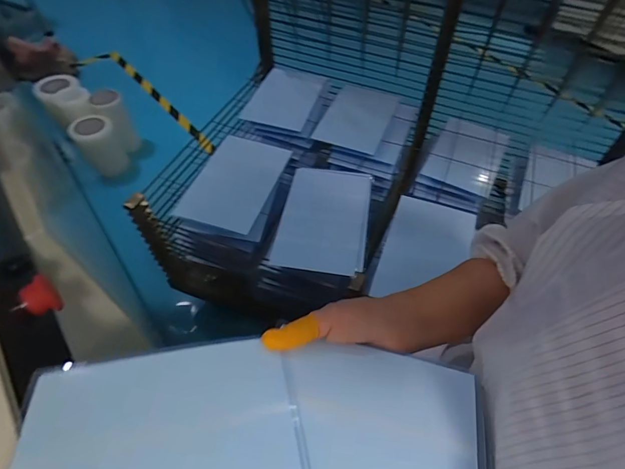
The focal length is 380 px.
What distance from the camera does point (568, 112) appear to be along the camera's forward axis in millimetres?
937

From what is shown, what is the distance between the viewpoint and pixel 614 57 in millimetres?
813

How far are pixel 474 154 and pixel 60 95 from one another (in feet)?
5.439

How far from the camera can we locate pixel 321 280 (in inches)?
29.95

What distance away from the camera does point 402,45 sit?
98.7 centimetres

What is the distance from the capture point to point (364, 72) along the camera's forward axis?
1.125 meters

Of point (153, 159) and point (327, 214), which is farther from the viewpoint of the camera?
point (153, 159)

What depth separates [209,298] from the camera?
1.080 meters

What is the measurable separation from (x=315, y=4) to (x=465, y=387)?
1.040 m

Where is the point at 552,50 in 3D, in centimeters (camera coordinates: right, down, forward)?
(55.0, -42.3, 82.5)

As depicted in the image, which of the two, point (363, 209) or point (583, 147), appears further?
point (583, 147)

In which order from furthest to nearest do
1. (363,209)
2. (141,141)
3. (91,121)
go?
(141,141) → (91,121) → (363,209)

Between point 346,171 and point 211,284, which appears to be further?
point 211,284

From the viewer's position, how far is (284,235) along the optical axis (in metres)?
0.809

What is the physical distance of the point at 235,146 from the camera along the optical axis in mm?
992

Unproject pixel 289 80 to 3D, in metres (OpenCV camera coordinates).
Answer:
(-0.068, -0.469, 1.164)

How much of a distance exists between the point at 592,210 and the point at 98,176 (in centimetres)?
170.5

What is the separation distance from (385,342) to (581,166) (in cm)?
95.1

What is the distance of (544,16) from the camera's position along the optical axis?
84.5cm

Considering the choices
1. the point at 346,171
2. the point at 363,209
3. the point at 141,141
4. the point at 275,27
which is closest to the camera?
the point at 363,209

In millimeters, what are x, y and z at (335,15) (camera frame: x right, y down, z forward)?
(64, -584, 1010)

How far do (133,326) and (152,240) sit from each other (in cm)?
30.5

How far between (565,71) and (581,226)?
882mm
